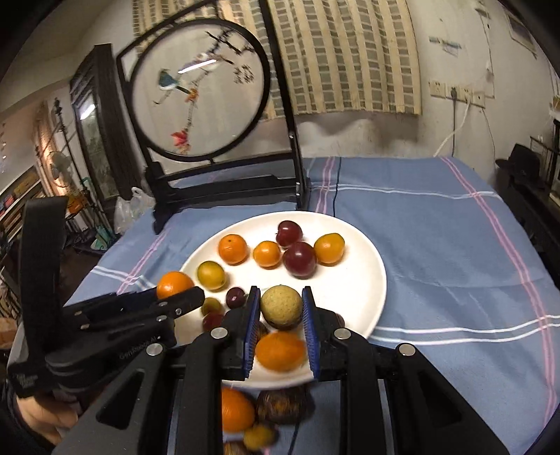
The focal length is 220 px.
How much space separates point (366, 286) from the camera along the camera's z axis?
0.716 ft

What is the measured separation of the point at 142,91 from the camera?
0.29 m

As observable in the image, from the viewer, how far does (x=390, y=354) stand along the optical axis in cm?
6.8

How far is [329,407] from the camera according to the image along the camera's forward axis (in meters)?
0.14

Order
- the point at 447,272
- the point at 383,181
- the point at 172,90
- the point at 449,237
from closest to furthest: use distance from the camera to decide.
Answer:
the point at 447,272 < the point at 449,237 < the point at 172,90 < the point at 383,181

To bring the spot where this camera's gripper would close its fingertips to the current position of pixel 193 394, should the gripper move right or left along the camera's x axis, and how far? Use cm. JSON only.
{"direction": "left", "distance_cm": 2.6}

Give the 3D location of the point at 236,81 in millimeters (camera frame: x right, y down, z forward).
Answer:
(-78, -274, 297)

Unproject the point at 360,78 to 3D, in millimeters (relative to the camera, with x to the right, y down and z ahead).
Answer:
(321, -647, 652)

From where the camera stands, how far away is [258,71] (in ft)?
0.94

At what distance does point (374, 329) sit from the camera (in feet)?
0.64

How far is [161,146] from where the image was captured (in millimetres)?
367

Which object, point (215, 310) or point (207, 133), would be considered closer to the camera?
point (215, 310)

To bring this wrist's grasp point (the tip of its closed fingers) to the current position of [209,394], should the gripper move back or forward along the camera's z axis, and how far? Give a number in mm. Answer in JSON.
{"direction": "back", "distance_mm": 83}

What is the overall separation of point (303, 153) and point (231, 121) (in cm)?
74.2

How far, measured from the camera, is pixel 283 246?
0.29 m

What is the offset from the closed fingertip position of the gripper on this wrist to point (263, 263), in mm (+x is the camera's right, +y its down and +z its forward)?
(-24, -4, 146)

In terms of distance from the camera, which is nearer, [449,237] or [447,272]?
[447,272]

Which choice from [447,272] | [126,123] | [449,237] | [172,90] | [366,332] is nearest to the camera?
[366,332]

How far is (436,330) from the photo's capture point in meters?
0.17

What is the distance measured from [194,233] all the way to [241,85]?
0.957ft

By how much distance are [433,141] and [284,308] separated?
110.7cm

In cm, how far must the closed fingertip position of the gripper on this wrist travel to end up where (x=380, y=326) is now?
13.4

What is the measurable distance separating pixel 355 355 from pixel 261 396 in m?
0.13

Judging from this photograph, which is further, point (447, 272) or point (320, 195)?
point (320, 195)

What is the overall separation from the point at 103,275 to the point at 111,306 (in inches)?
12.42

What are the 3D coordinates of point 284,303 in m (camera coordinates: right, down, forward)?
(0.002, 0.035, 0.111)

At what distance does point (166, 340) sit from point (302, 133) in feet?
3.42
